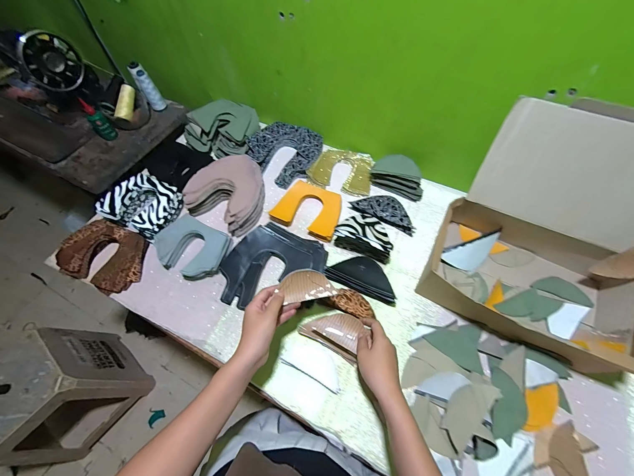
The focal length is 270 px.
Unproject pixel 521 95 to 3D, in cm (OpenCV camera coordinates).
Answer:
(34.6, -24.0, 45.1)

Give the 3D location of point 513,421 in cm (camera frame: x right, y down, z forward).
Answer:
(31.9, 29.8, 43.4)

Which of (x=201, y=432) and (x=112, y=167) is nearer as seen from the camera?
(x=201, y=432)

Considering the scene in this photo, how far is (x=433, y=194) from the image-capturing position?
66.0cm

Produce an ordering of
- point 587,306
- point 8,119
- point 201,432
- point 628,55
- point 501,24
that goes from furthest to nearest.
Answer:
point 8,119 > point 587,306 > point 501,24 > point 628,55 > point 201,432

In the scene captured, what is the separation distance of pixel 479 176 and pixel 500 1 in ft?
0.868

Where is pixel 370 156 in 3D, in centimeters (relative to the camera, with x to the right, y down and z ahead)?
(14.1, -21.5, 70.9)

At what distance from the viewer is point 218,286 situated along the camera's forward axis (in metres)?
0.573

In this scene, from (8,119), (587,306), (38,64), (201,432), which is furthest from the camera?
(8,119)

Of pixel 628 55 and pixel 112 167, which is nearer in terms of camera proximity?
pixel 628 55

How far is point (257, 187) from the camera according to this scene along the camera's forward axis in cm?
64.2

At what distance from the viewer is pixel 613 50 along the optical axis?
0.369 metres

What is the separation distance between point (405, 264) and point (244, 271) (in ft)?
1.148

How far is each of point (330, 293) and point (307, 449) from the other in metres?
0.224

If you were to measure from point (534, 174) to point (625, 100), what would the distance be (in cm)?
14.3

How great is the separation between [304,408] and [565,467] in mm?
409

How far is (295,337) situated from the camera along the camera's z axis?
0.512m

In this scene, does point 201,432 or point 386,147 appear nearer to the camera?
point 201,432

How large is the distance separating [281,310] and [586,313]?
0.572 meters

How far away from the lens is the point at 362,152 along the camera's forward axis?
28.16 inches

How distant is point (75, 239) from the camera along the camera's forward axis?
593mm

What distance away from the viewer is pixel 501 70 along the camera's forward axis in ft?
1.482

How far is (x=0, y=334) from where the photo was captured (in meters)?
1.233
